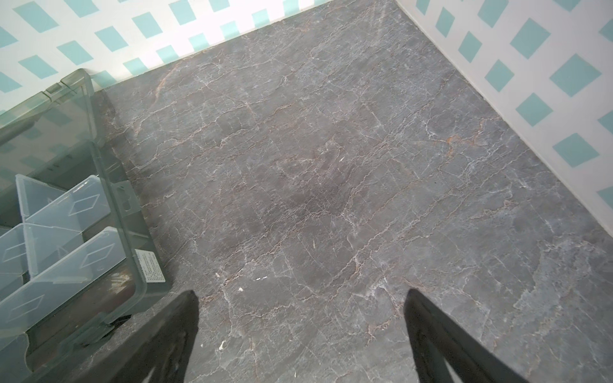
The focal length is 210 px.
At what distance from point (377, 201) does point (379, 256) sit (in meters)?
0.055

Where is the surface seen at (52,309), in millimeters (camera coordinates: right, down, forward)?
(-260, 124, 224)

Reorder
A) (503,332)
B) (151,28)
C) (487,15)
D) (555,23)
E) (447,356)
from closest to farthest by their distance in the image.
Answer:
(447,356), (503,332), (555,23), (487,15), (151,28)

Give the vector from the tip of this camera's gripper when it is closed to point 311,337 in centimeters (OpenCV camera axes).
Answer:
(1.0, 8.3, 10.3)

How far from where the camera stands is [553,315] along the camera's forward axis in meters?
0.184

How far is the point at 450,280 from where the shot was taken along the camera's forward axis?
202 mm

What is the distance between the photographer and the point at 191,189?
0.269 meters

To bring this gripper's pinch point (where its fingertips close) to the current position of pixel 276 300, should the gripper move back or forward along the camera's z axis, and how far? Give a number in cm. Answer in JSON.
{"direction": "forward", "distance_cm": 11.8}

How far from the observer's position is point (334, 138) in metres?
0.273

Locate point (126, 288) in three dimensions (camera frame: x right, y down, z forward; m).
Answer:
(-0.188, 0.106, 0.231)

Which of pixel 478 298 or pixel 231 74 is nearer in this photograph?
pixel 478 298

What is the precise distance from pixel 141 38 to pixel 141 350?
0.456 metres

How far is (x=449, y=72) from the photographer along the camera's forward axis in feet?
0.950

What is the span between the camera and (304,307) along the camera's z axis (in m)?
0.207

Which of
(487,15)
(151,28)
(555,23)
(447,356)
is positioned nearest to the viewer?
(447,356)

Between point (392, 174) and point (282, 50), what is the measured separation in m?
0.251

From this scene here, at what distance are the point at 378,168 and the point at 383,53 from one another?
0.579 ft

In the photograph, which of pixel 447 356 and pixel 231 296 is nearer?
pixel 447 356

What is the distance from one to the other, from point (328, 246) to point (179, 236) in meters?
0.170

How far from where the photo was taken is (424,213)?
0.227 metres

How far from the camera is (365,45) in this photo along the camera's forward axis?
326 mm

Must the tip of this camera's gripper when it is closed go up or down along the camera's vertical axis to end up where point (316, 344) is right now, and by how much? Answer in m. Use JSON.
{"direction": "down", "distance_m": 0.087}

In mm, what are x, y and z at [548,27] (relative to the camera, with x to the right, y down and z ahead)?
(263, -154, 227)

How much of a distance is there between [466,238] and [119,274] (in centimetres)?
36.8

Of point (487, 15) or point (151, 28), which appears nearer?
point (487, 15)

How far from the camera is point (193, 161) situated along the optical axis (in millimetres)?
284

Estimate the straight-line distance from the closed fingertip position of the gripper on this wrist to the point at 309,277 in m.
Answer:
0.129
